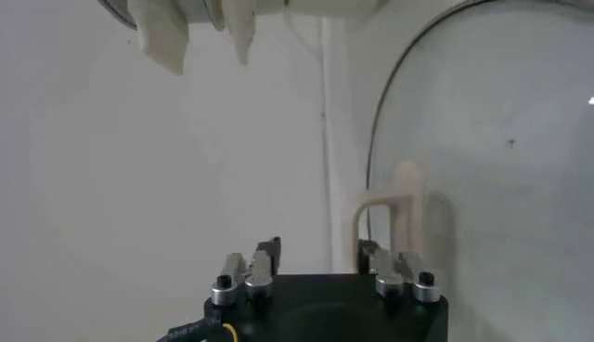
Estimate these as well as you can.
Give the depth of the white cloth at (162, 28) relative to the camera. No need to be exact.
Its depth is about 21 cm.
